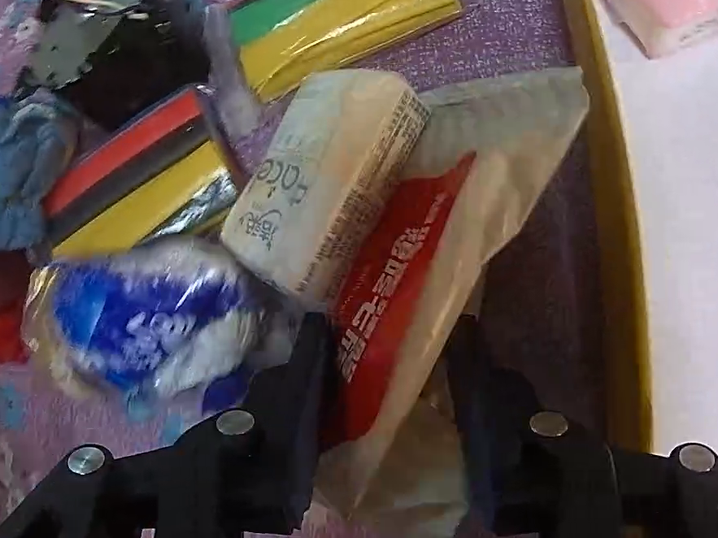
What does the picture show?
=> A black two-fingered gripper is around a brown and red packet, with a pale tissue pack, a blue and white package and colourful striped packs lying nearby on a purple patterned surface.
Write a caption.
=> A black gripper reaches for a brown and red packet among assorted small packages.
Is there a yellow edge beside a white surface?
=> Yes, on the right.
What's the span of the cream tissue pack near [328, 171] along its longest direction, in meters?
=> ~0.064 m
Quick one: depth of the cream tissue pack near [328, 171], in meters?
=> ~0.126 m
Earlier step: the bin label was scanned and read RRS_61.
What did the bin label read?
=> RRS_61
